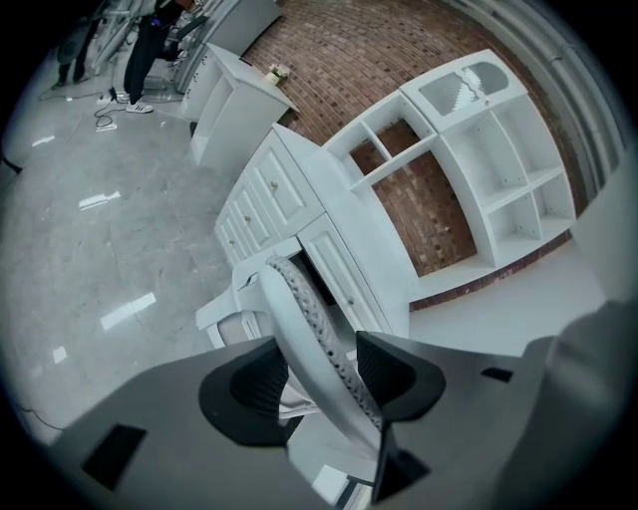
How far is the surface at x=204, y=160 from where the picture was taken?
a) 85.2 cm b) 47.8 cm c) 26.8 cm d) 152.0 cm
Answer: a
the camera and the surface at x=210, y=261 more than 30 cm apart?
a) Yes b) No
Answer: a
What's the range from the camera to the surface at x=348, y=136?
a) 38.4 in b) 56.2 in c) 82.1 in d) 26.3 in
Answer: d
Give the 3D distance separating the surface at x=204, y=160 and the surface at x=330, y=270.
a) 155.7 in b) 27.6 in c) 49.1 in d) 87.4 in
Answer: c
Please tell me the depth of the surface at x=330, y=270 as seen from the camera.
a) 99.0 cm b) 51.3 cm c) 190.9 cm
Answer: b
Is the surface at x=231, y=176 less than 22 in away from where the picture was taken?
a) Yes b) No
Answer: b
